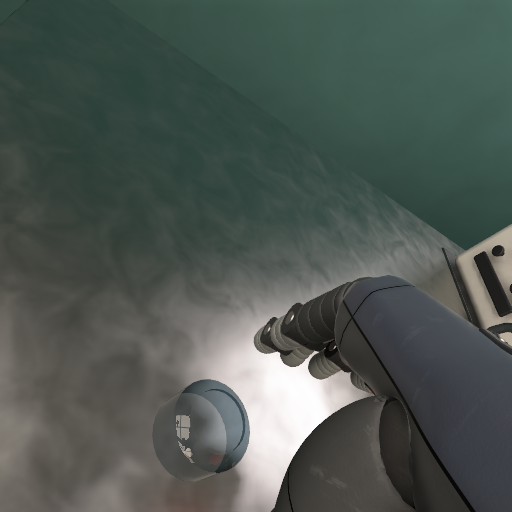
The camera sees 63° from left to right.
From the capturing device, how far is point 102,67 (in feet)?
1.94

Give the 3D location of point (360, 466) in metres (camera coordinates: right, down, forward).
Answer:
(0.022, 0.045, 0.088)

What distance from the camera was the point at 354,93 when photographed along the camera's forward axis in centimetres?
186.0

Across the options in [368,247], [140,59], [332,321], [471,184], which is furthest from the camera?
[471,184]

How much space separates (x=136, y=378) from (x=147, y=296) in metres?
0.09

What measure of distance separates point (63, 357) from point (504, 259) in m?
0.90

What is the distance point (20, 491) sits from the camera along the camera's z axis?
0.918 ft

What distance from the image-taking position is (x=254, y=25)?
1.66 meters

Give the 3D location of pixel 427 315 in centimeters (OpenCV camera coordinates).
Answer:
(4.4, 1.5, 10.7)

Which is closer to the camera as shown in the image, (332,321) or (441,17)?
(332,321)

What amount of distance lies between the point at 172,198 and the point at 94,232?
128 mm

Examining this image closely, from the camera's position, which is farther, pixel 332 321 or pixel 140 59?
pixel 140 59

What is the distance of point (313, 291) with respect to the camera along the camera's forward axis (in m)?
0.61

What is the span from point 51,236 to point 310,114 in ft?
5.69

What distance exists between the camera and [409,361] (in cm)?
9.5

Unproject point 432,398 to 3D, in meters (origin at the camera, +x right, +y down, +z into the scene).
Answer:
(0.035, 0.028, 0.083)

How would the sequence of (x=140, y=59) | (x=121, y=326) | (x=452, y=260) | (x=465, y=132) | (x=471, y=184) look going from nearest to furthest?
(x=121, y=326), (x=140, y=59), (x=452, y=260), (x=465, y=132), (x=471, y=184)

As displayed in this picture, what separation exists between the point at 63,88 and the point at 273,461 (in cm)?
49.9

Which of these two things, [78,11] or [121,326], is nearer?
[121,326]

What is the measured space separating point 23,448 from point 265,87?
1801 millimetres

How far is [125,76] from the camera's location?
612 millimetres

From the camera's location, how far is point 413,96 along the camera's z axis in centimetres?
186.6

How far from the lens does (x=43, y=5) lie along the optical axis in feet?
1.92
